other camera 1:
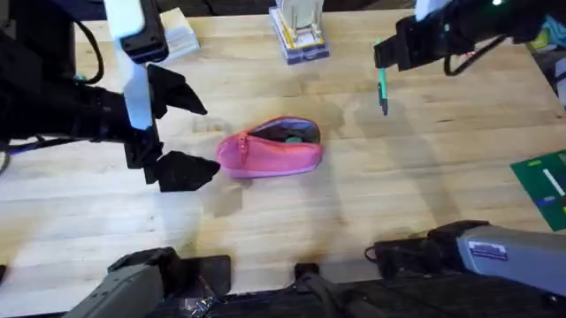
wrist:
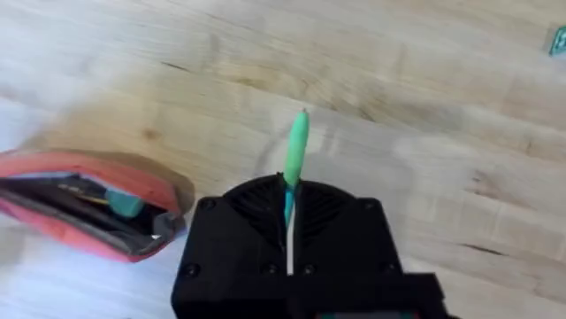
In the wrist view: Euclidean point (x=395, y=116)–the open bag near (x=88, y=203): 0.355m
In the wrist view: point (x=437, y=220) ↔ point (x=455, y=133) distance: 0.100m
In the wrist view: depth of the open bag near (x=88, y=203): 0.355m
